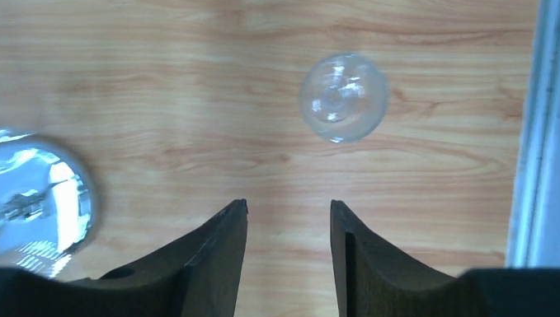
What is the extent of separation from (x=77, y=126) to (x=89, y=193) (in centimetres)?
7.5

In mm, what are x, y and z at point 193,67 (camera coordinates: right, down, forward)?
(-91, -97, 381)

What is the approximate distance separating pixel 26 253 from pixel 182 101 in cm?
24.6

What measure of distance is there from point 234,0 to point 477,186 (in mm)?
332

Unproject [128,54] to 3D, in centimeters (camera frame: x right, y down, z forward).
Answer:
(-15.9, -11.0, 38.3)

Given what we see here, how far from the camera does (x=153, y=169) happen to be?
0.404 m

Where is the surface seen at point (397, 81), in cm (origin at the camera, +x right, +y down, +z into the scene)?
(12.5, -8.2, 37.0)

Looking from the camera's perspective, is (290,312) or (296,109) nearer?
(296,109)

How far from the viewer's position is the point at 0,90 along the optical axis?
399 mm

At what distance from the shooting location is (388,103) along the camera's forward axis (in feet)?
1.229

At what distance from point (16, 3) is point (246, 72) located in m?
0.245

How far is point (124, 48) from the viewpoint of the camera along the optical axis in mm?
382

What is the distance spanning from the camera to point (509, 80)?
0.362 m

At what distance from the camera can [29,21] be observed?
1.258ft

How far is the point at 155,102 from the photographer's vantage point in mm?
390

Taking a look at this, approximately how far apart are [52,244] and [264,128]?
0.269 m

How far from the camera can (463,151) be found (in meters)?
0.378

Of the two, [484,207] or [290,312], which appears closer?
[484,207]

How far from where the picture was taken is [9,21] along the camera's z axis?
38.5cm

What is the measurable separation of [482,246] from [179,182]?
35.7 cm
